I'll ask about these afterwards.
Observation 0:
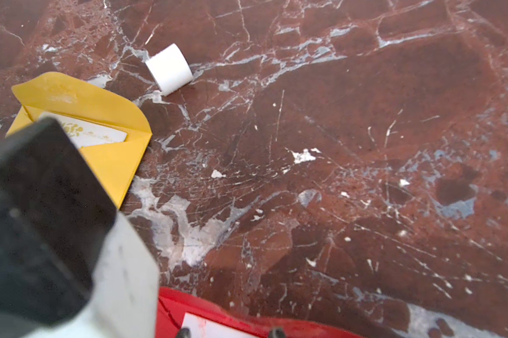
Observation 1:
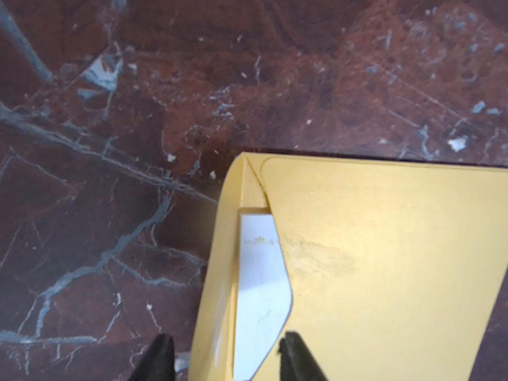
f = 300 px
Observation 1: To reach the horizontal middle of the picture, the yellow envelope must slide left.
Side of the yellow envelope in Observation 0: left.
